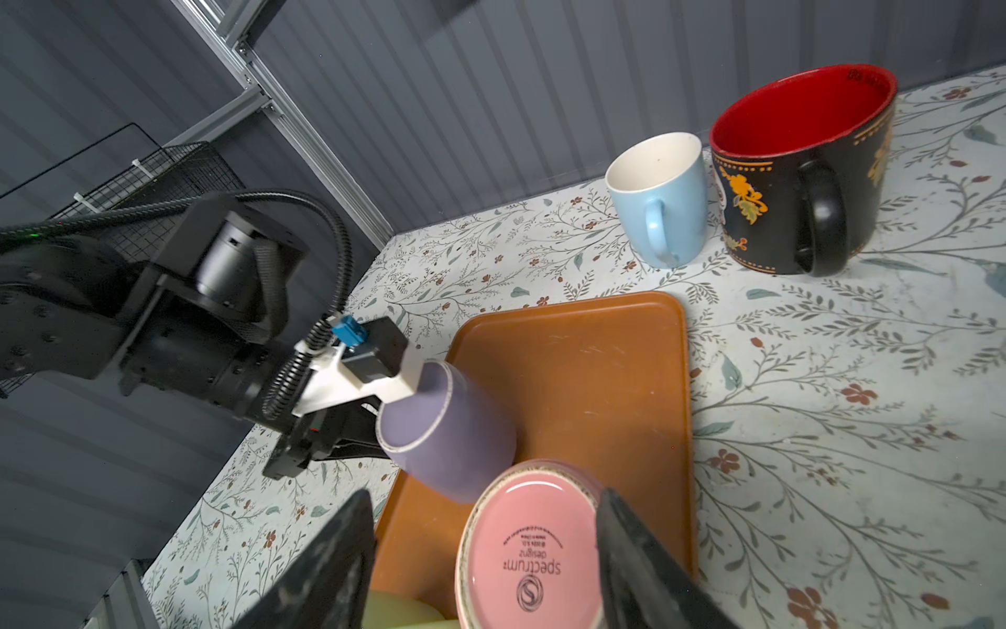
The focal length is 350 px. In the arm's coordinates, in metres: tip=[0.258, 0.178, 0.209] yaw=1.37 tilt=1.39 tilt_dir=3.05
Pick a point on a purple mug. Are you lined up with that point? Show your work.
Purple mug: at (445, 431)
Where the gripper would land if lowered vertically: (583, 594)
Gap right in the picture ≈ -0.081 m
Gap up in the picture ≈ 0.101 m
Picture right, in the arm's axes = (cos(yaw), sin(yaw)) = (cos(1.37), sin(1.37)) = (0.199, 0.980)
Picture up, in the arm's axes = (-sin(yaw), cos(yaw)) = (-0.980, 0.199)
Move = gap right × picture right + gap up × picture up = -0.081 × (0.199, 0.980) + 0.101 × (-0.980, 0.199) = (-0.115, -0.059) m
Target = tip + move = (0.258, 0.178) + (-0.115, -0.059) = (0.143, 0.119) m
Distance to move = √((-0.115)² + (-0.059)²) = 0.129 m
Lined up (within 0.02 m)? 0.129 ≥ 0.02, so no
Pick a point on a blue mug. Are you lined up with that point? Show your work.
Blue mug: at (662, 204)
Where the gripper would land if lowered vertically: (583, 594)
Gap right in the picture ≈ 0.123 m
Gap up in the picture ≈ 0.248 m
Picture right, in the arm's axes = (cos(yaw), sin(yaw)) = (cos(1.37), sin(1.37)) = (0.199, 0.980)
Picture up, in the arm's axes = (-sin(yaw), cos(yaw)) = (-0.980, 0.199)
Move = gap right × picture right + gap up × picture up = 0.123 × (0.199, 0.980) + 0.248 × (-0.980, 0.199) = (-0.219, 0.170) m
Target = tip + move = (0.258, 0.178) + (-0.219, 0.170) = (0.039, 0.348) m
Distance to move = √((-0.219)² + 0.170²) = 0.277 m
Lined up (within 0.02 m)? 0.277 ≥ 0.02, so no
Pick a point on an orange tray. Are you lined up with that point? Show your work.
Orange tray: at (581, 365)
Where the gripper would land if lowered vertically: (583, 594)
Gap right in the picture ≈ 0.007 m
Gap up in the picture ≈ 0.194 m
Picture right, in the arm's axes = (cos(yaw), sin(yaw)) = (cos(1.37), sin(1.37)) = (0.199, 0.980)
Picture up, in the arm's axes = (-sin(yaw), cos(yaw)) = (-0.980, 0.199)
Move = gap right × picture right + gap up × picture up = 0.007 × (0.199, 0.980) + 0.194 × (-0.980, 0.199) = (-0.189, 0.045) m
Target = tip + move = (0.258, 0.178) + (-0.189, 0.045) = (0.069, 0.223) m
Distance to move = √((-0.189)² + 0.045²) = 0.194 m
Lined up (within 0.02 m)? 0.194 ≥ 0.02, so no
